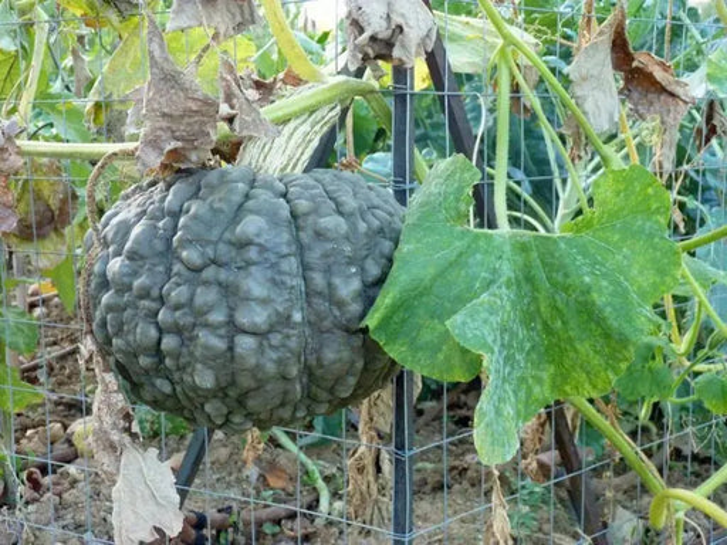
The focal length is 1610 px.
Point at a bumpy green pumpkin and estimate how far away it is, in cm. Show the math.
Position in the image: (246, 293)
Opposite edges: (93, 315), (388, 270)
Span in pixels = sqrt((388 - 93)^2 + (315 - 270)^2) = 298 px
Real span ≈ 21.1 cm
Depth = focal length * real span / span in pixels = 1610 * 21.1 / 298 = 114.0 cm
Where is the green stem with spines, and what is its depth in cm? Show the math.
Position in the image: (501, 139)
Opposite edges: (500, 229), (503, 46)
Span in pixels = sqrt((503 - 500)^2 + (229 - 46)^2) = 183 px
Real span ≈ 14.2 cm
Depth = focal length * real span / span in pixels = 1610 * 14.2 / 183 = 124.9 cm
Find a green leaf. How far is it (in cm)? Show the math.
Position in the image: (527, 295)
Opposite edges: (376, 338), (678, 256)
Span in pixels = sqrt((678 - 376)^2 + (338 - 256)^2) = 313 px
Real span ≈ 21.9 cm
Depth = focal length * real span / span in pixels = 1610 * 21.9 / 313 = 112.6 cm
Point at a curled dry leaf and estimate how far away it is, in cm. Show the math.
Position in the image: (651, 90)
Opposite edges: (615, 12), (673, 166)
Span in pixels = sqrt((673 - 615)^2 + (166 - 12)^2) = 165 px
Real span ≈ 14.4 cm
Depth = focal length * real span / span in pixels = 1610 * 14.4 / 165 = 140.5 cm
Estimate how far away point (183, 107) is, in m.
1.108
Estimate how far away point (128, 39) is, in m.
1.624
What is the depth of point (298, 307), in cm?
113.0
